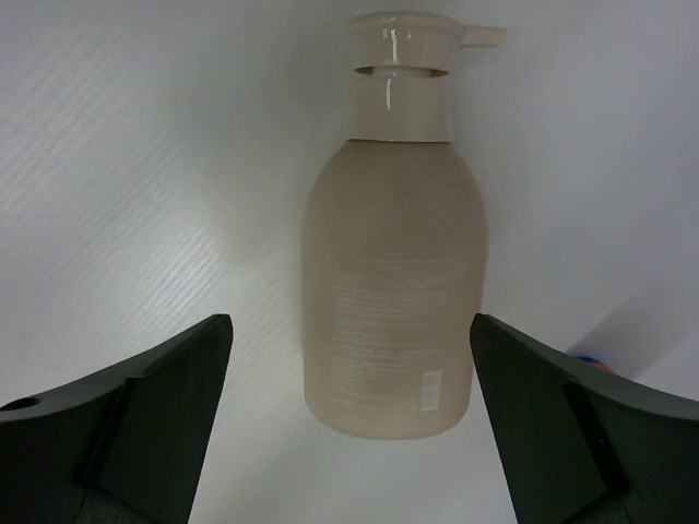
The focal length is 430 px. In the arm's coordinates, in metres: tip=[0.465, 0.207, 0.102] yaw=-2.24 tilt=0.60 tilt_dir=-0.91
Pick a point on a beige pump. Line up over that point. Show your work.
Beige pump: pixel (394, 242)
Spot straight below the gripper: (336, 290)
Gap right in the image ~ 0.023 m
Gap up in the image ~ 0.022 m
Image right, in the arm's axes = (cos(yaw), sin(yaw)) = (cos(-2.24), sin(-2.24)) = (-0.620, -0.784)
Image up, in the arm's axes = (-sin(yaw), cos(yaw)) = (0.784, -0.620)
Move = gap right * image right + gap up * image up = 0.023 * (-0.620, -0.784) + 0.022 * (0.784, -0.620) = (0.003, -0.032) m
Target = tip + move = (0.465, 0.207) + (0.003, -0.032) = (0.468, 0.175) m
Length of the move = sqrt(0.003**2 + (-0.032)**2) = 0.032 m
Lined up to begin with (within 0.02 m)? 0.032 >= 0.02, so no
